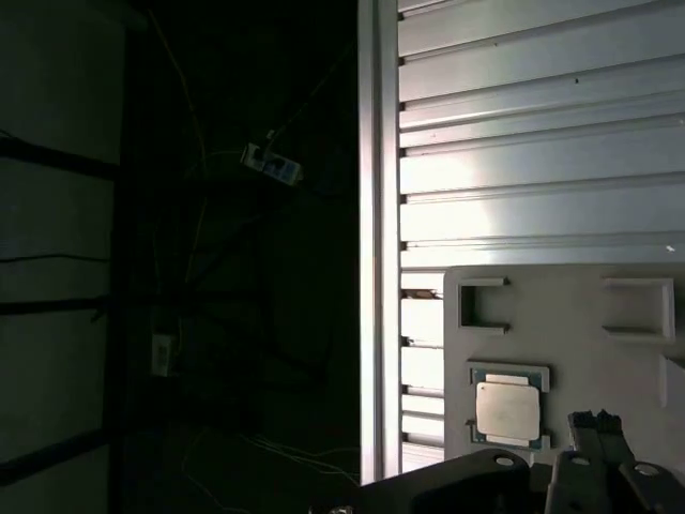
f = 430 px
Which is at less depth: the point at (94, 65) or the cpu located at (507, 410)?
The cpu located at (507, 410)

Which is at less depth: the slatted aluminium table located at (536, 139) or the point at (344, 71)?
The slatted aluminium table located at (536, 139)

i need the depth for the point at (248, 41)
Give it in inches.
52.2 in

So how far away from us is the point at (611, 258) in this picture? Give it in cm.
27.2 cm

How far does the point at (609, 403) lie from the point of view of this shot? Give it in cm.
25.6 cm

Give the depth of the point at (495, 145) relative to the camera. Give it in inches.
11.6 in

